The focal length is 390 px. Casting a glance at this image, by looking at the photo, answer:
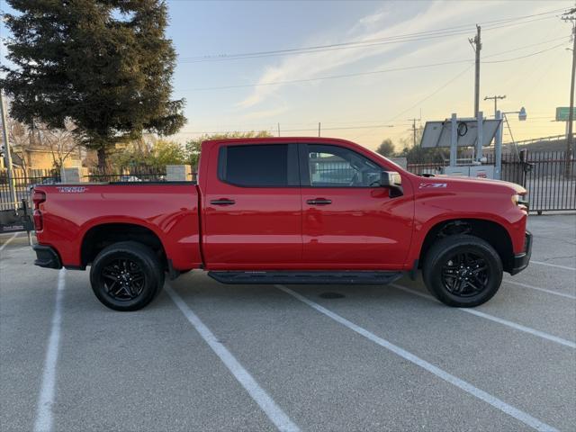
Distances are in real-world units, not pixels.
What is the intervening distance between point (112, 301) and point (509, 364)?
4.22 meters

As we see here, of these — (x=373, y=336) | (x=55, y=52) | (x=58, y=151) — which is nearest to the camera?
(x=373, y=336)

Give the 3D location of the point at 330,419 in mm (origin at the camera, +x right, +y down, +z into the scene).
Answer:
(286, 1363, 2627)

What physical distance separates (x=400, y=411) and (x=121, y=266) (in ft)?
11.7

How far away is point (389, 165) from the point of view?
4520 mm

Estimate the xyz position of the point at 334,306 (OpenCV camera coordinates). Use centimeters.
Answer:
(56, 110, 476)

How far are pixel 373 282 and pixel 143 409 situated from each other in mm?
2642

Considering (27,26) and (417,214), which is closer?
(417,214)

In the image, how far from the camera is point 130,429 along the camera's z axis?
2578mm

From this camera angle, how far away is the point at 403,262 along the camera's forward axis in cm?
456

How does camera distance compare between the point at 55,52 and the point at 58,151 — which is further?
the point at 58,151

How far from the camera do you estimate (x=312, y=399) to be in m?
2.87

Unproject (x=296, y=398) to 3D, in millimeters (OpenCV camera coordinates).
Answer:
(63, 1337, 2883)

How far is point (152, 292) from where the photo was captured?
15.5 feet

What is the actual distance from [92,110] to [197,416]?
51.8ft

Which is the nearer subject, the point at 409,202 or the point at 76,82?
the point at 409,202

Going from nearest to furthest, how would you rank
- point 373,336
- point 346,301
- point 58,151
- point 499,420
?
point 499,420
point 373,336
point 346,301
point 58,151

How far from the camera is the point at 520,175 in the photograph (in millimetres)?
11922

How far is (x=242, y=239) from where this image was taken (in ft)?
14.9

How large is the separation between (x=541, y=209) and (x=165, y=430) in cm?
1332

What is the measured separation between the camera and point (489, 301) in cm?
480

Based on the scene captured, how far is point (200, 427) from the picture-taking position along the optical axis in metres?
2.59

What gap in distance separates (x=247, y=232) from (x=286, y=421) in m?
2.27
